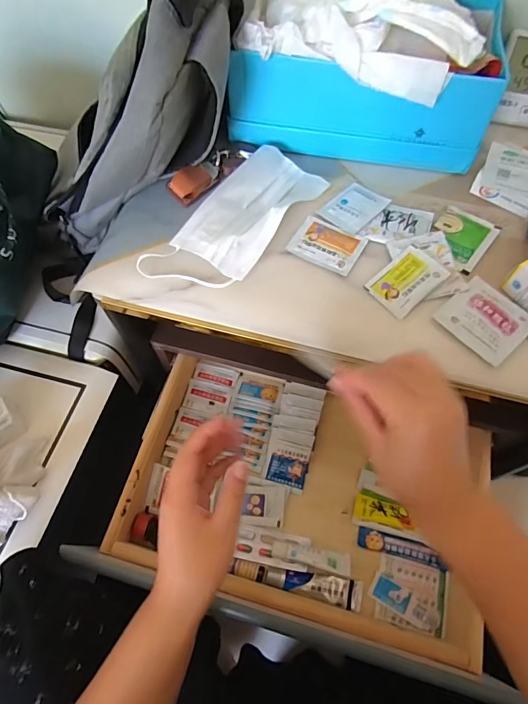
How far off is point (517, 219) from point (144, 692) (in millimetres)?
534

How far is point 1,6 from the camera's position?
66.4 cm

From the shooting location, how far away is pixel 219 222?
0.42 m

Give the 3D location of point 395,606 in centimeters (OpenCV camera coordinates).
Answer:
(15.6, 30.1, 49.1)

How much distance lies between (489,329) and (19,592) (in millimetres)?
479

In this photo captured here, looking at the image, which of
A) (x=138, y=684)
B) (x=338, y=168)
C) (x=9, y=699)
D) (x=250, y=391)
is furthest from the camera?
(x=250, y=391)

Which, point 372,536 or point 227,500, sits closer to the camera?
point 227,500

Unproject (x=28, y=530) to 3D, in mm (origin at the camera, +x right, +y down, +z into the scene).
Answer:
(-252, 191, 443)

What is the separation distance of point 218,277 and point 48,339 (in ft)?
0.92

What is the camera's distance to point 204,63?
0.35m

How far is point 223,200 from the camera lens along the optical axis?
1.408 feet

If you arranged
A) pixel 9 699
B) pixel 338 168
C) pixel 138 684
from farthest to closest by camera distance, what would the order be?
pixel 338 168
pixel 9 699
pixel 138 684

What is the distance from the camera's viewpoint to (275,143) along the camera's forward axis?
0.48 m

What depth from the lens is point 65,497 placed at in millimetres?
466

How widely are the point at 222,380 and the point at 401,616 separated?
1.210 ft

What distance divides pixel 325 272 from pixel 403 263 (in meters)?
0.08

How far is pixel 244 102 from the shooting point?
1.471 feet

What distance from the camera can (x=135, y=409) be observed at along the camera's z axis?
0.66 metres

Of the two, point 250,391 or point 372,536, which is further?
point 250,391

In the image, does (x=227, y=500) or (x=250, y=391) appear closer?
(x=227, y=500)

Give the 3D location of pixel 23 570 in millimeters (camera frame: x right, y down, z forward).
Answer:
(-219, 199, 377)

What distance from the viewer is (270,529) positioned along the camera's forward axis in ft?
1.74

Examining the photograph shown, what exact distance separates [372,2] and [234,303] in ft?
0.98
